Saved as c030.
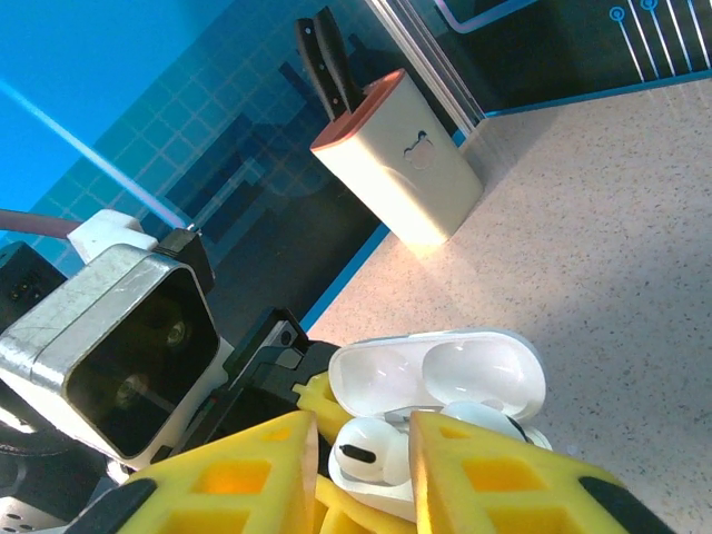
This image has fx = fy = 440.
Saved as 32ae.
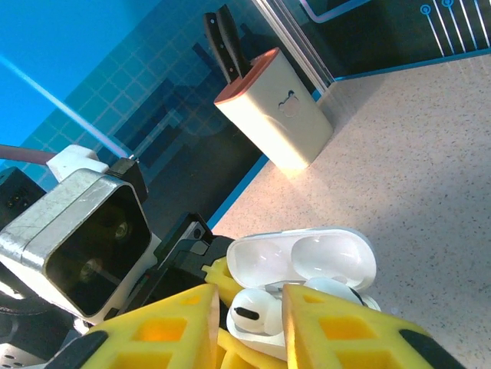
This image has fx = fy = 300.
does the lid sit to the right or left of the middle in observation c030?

Right.

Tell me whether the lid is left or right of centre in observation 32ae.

Right.

